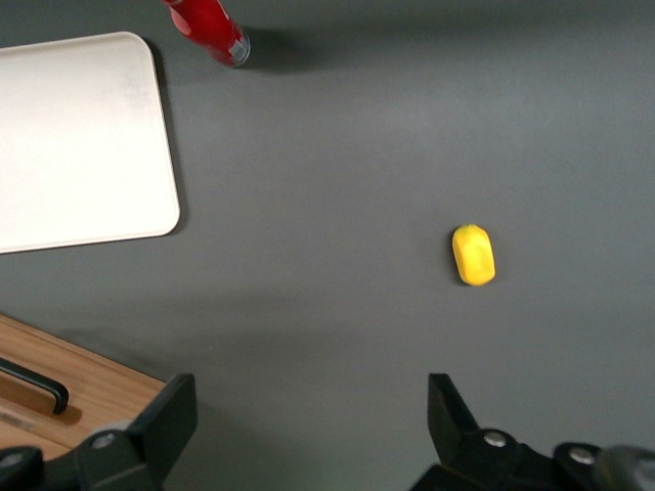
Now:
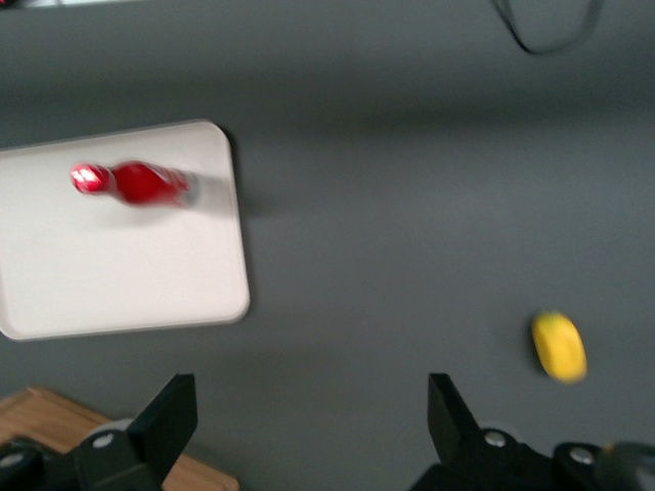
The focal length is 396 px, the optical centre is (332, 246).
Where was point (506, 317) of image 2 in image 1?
[428, 230]
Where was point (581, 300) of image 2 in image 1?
[499, 213]
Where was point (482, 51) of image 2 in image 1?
out of view
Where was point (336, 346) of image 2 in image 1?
[266, 259]
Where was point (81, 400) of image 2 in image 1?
[20, 316]
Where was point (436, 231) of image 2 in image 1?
[362, 145]
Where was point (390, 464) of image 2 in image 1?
[320, 371]
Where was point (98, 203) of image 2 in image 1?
[21, 116]
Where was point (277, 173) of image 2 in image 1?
[204, 86]
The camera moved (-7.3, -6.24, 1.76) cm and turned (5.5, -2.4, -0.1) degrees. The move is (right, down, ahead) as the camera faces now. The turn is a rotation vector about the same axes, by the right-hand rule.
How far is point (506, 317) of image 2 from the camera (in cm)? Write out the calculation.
In image 1: (428, 230)
Lens distortion: small
With the camera's turn undone = (428, 230) rotated by (-5.5, 2.4, 0.1) degrees = (446, 268)
Disparity in x = 446 - 506 = -60 px
Pixels from centre = 446 - 332 = 114 px
Depth = (focal length × move right - pixels from centre × move ahead) / disparity = (396 × (-7.3) - 114 × 1.76) / (-60) = (-2890.8 - 200.64) / (-60) = -3091.44 / (-60) = 51.5 cm
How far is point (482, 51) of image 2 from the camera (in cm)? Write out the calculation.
In image 1: out of view, so can't triangulate
Depth by eye ≈ 48.5 cm
